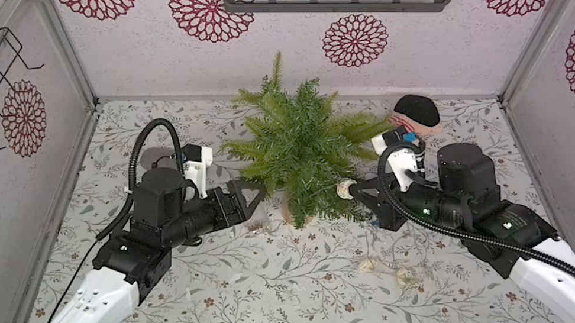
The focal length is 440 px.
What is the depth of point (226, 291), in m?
0.895
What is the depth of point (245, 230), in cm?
97.7
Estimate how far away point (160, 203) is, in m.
0.584
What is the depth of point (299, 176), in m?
0.813
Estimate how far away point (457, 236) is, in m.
0.519
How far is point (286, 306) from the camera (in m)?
0.876
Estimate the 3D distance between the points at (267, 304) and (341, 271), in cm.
16.8
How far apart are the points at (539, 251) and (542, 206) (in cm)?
60.4
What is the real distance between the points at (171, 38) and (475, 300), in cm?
92.0
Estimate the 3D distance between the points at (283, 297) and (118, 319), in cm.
41.6
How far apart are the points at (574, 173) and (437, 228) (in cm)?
70.3
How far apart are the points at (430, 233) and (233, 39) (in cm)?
67.2
